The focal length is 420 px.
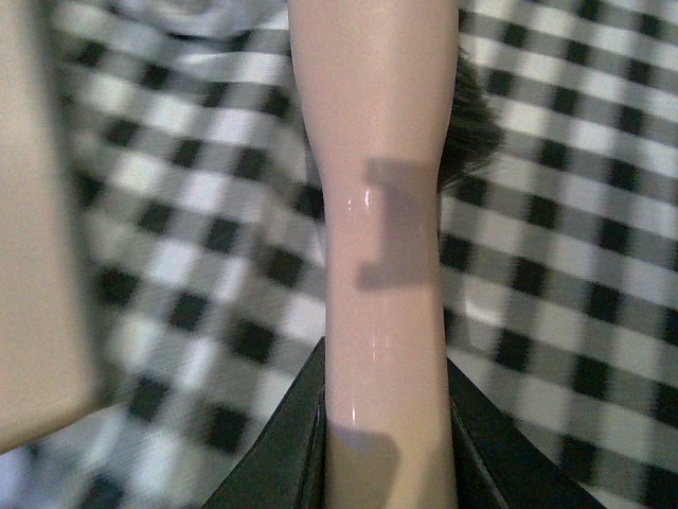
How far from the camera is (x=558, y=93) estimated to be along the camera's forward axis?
15.3cm

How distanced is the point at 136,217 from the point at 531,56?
0.153 metres

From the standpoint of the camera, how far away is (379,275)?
8.0 cm

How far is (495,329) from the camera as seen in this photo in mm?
128

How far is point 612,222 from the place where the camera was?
5.45 inches

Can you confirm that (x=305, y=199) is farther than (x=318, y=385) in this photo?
Yes

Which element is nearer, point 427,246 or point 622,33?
point 427,246

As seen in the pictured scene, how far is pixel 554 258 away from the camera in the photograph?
0.135 meters

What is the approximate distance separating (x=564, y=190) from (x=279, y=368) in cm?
11.0

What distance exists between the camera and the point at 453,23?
3.98 inches

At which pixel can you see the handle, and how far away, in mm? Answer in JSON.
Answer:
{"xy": [381, 318], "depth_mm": 77}

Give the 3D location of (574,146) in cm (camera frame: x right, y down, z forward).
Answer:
(8.2, -3.9, 14.6)

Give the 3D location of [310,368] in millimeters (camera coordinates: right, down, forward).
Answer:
(-6, 23, 87)

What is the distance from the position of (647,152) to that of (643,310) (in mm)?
57

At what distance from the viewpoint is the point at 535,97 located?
0.152 metres

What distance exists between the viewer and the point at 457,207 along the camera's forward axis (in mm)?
139

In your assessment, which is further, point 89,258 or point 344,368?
point 89,258
